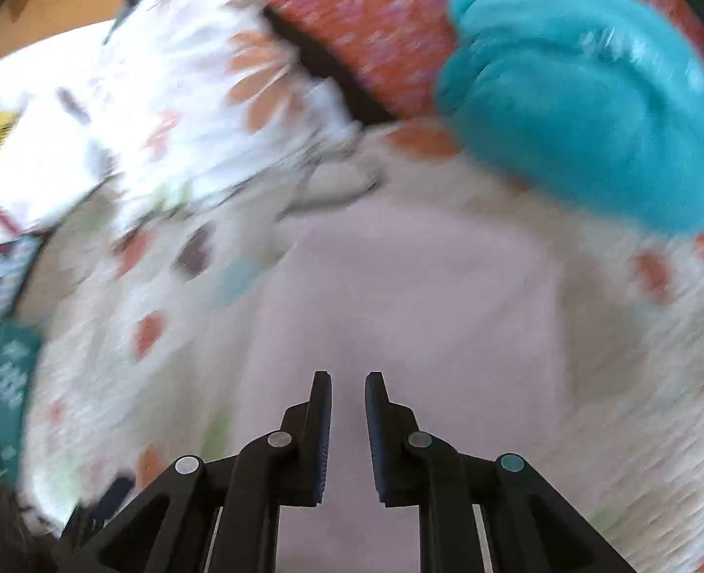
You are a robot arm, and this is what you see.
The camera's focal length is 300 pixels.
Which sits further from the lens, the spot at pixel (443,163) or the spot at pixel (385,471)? The spot at pixel (443,163), it's more distant.
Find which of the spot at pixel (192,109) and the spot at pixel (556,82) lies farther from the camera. I'd go with the spot at pixel (192,109).
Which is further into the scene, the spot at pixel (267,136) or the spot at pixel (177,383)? The spot at pixel (267,136) sits farther back.
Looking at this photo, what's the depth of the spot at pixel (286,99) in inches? 11.9 inches.
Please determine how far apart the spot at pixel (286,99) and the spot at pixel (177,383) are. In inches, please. It comes to 13.0 inches.
